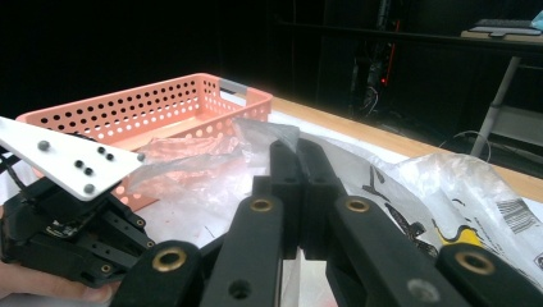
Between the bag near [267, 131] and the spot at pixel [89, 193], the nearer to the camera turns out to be the bag near [267, 131].
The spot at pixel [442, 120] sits 66 in from the camera.
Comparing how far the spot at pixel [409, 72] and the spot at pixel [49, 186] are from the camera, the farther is the spot at pixel [409, 72].
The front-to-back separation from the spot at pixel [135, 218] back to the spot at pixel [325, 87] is 58 in.
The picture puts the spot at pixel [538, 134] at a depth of 51 in.
